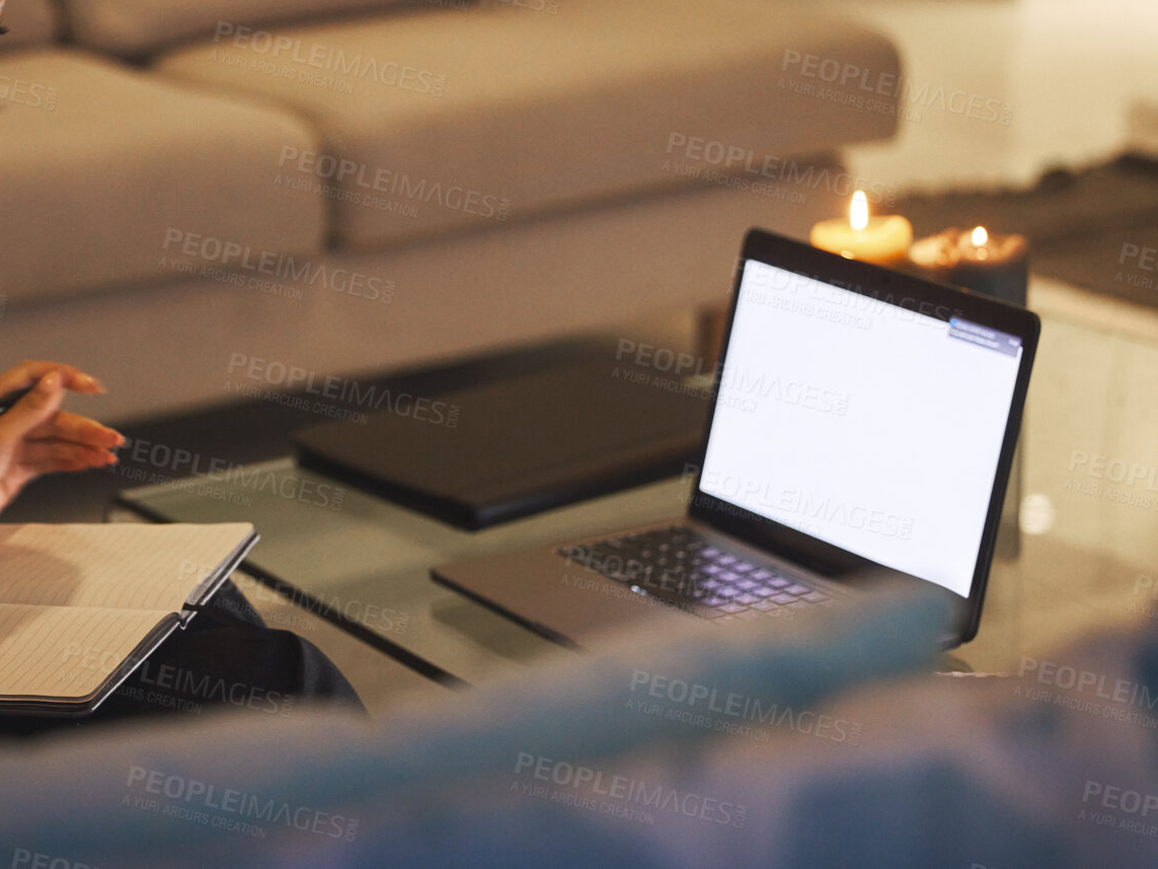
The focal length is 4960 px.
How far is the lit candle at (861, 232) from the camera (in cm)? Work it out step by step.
Edges: (822, 221), (901, 260)
Physical span: about 6.5 cm
Span in pixels = sqrt((901 - 822)^2 + (260 - 221)^2) = 88 px
Distance = focal length * physical span / span in pixels = 4960 * 6.5 / 88 = 366.4 cm
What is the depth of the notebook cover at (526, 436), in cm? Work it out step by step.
Edges: (332, 478), (702, 391)
Physical span: about 28.7 cm
Span in pixels = sqrt((702 - 332)^2 + (478 - 391)^2) = 380 px
Distance = focal length * physical span / span in pixels = 4960 * 28.7 / 380 = 374.6 cm
